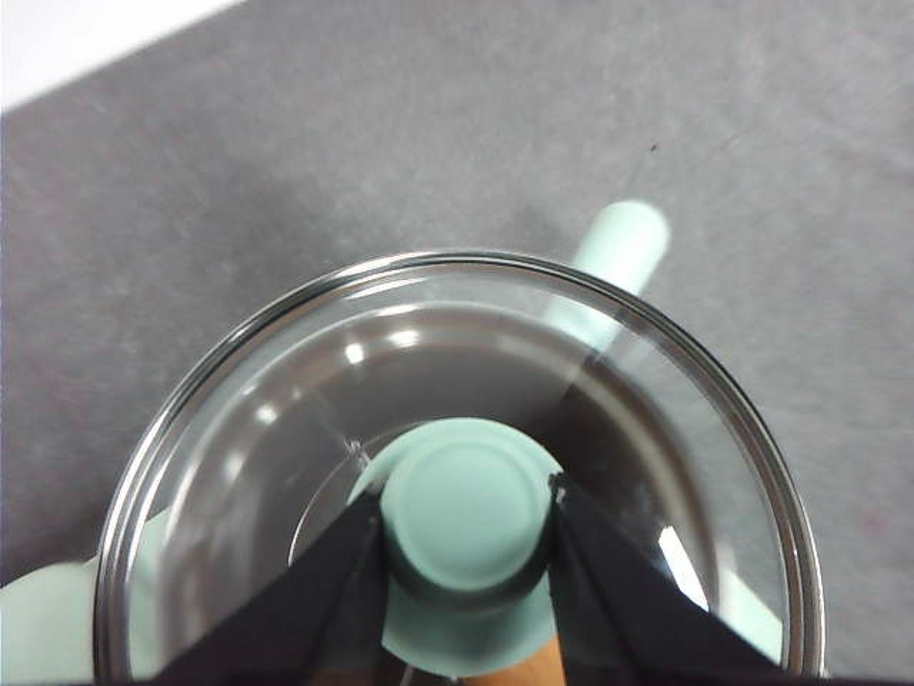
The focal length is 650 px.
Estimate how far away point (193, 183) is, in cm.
40.2
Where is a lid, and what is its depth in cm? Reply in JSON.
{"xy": [392, 346], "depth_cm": 17.9}
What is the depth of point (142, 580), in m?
0.151
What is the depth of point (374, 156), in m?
0.419
